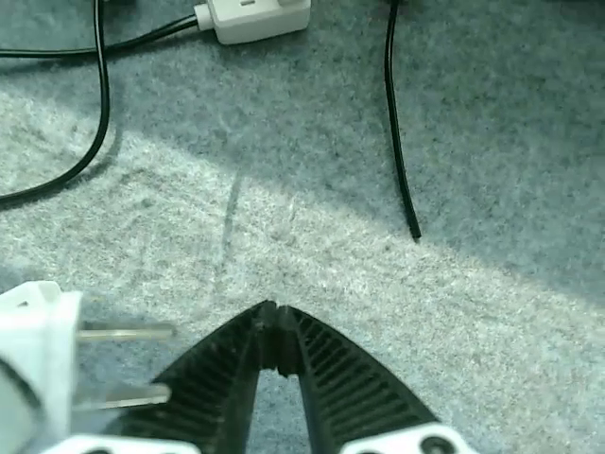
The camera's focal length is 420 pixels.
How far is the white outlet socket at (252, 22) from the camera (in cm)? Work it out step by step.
Physical size ≈ 5.5 cm
Edge pixels: (198, 22), (308, 22)
Size in the image = 308 − 198 = 110 px
Depth = focal length × physical size ÷ size in the image = 420 × 5.5 ÷ 110 = 21.0 cm
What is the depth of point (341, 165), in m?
0.22
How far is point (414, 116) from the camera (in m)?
0.23
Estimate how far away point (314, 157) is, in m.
0.22
